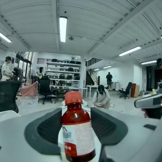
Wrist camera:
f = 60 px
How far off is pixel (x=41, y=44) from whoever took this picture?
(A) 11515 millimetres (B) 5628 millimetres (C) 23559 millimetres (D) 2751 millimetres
D
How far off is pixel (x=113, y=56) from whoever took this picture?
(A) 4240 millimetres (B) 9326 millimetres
A
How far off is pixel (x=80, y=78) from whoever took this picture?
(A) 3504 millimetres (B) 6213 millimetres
A
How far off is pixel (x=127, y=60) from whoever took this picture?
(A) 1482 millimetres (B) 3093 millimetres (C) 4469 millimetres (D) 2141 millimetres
C
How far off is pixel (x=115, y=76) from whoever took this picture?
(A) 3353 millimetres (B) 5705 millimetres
B
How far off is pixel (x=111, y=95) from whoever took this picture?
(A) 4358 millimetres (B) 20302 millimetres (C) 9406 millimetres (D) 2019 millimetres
A
